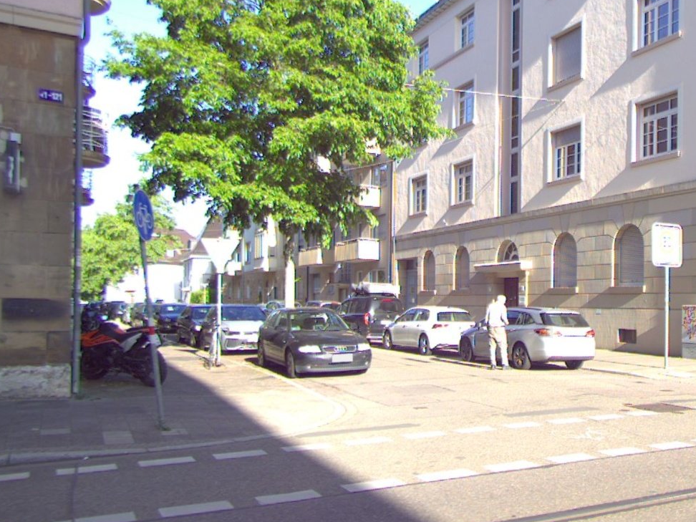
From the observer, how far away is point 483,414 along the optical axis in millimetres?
8979

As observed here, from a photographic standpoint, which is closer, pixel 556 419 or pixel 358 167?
pixel 556 419

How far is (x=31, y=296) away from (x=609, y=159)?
1680cm

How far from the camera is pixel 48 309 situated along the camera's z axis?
11.0 meters

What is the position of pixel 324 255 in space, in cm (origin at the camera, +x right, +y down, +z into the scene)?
(-135, -32, 4527)

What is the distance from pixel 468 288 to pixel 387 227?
29.5 feet

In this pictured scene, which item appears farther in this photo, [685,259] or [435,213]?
[435,213]

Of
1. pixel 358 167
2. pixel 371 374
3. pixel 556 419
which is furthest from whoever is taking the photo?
pixel 358 167

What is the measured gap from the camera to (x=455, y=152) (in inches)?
1217

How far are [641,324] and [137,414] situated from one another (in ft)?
50.3

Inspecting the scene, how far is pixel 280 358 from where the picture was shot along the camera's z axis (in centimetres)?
1568

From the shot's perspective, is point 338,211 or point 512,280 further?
point 512,280

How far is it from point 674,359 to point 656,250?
2587mm

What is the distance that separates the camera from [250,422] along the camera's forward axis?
29.6 feet

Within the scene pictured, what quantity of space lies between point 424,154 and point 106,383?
23790 mm

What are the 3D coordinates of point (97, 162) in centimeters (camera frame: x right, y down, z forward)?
(-542, -207, 1690)

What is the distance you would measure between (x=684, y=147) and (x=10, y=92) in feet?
52.0

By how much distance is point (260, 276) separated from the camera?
6263 cm

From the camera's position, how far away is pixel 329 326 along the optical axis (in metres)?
15.5

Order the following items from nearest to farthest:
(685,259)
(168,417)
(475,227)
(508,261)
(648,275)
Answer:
(168,417)
(685,259)
(648,275)
(508,261)
(475,227)

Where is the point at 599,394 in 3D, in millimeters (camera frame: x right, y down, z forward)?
(3962, 2029, 10576)

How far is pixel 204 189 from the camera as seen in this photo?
17478mm

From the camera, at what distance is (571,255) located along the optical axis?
23501mm
